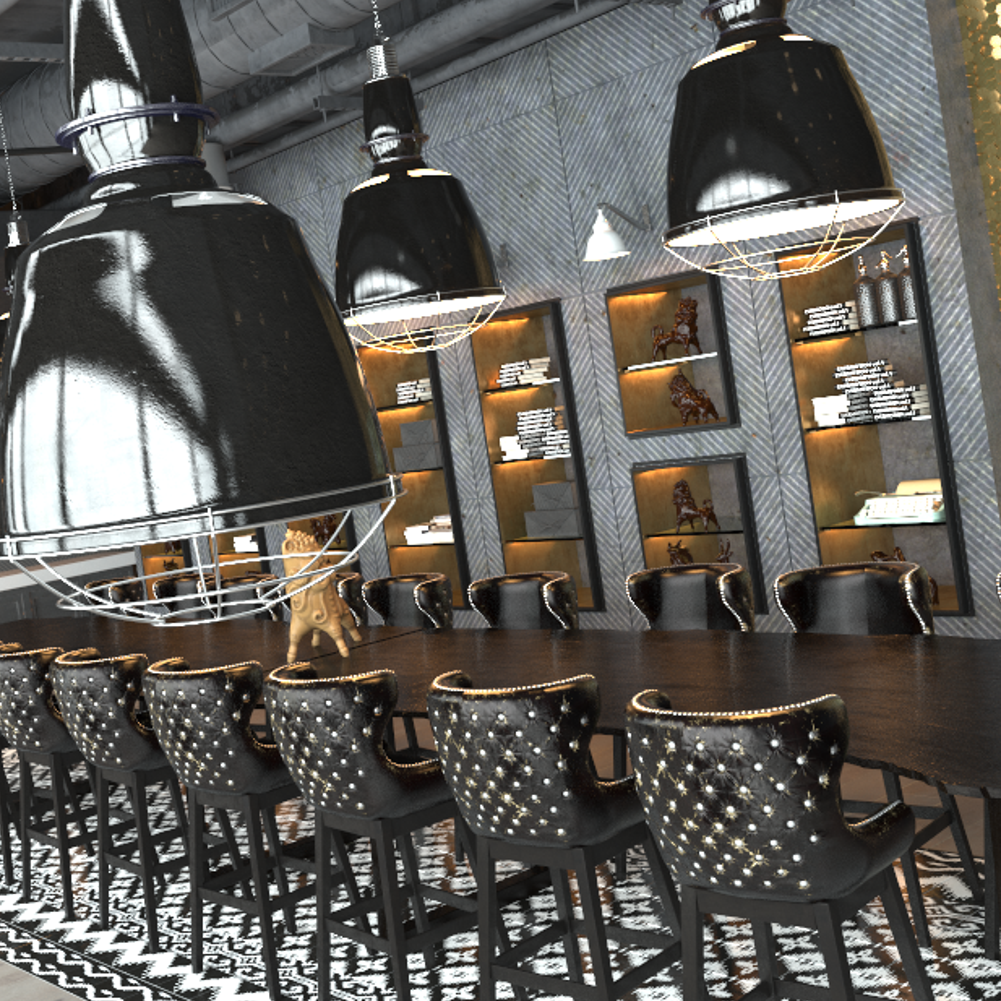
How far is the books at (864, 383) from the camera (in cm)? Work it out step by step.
Edge pixels: (837, 384), (892, 383)
Real size ≈ 26.8 cm
Size in the image = √((892 - 837)² + (384 - 383)²) = 55 px
Focal length ≈ 1440 px
Depth = focal length · real size / size in the image = 1440 · 26.8 / 55 = 701.7 cm
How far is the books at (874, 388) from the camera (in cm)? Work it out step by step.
Edge pixels: (839, 390), (901, 386)
Real size ≈ 30.5 cm
Size in the image = √((901 - 839)² + (390 - 386)²) = 62 px
Depth = focal length · real size / size in the image = 1440 · 30.5 / 62 = 708.4 cm
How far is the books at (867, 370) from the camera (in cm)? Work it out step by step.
Edge pixels: (834, 371), (893, 368)
Real size ≈ 28.5 cm
Size in the image = √((893 - 834)² + (371 - 368)²) = 59 px
Depth = focal length · real size / size in the image = 1440 · 28.5 / 59 = 695.6 cm
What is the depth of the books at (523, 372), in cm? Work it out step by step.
Edge pixels: (498, 373), (547, 372)
Real size ≈ 29.6 cm
Size in the image = √((547 - 498)² + (373 - 372)²) = 49 px
Depth = focal length · real size / size in the image = 1440 · 29.6 / 49 = 869.9 cm
